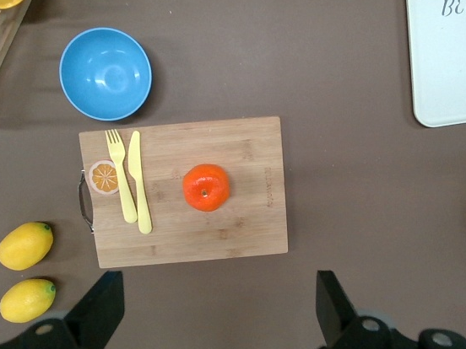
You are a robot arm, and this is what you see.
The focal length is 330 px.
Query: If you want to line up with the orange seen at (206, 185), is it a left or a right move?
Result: Left.
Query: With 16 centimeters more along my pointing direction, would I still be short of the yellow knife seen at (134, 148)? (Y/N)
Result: Y.
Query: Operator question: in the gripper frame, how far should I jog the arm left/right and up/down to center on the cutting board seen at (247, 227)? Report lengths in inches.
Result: 0.8 inches to the right, 3.8 inches down.
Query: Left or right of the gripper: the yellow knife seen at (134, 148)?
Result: Left.
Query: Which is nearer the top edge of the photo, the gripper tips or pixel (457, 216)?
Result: Pixel (457, 216).
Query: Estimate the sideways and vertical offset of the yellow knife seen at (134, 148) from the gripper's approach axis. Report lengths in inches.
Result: 6.5 inches to the left, 1.5 inches up.
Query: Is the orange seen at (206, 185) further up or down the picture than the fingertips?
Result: Up.
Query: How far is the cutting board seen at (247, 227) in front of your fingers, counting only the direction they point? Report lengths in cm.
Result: 38.9 centimeters.
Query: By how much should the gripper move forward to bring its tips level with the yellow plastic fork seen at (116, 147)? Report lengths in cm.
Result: 37.1 centimeters.
